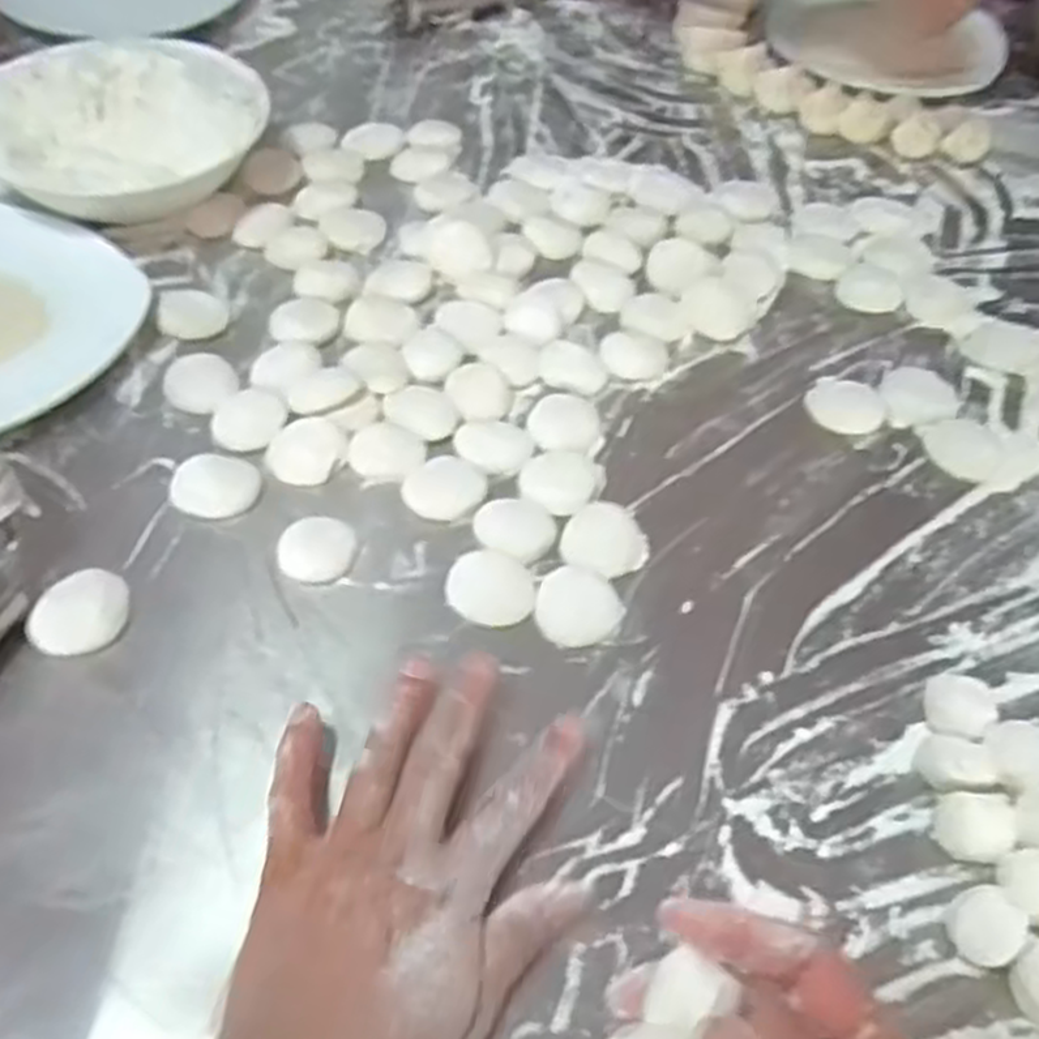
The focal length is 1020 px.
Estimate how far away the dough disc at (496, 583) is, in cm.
46.0
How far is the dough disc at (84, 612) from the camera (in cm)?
44.0
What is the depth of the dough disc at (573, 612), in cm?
45.8
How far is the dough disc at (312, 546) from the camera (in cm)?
46.9
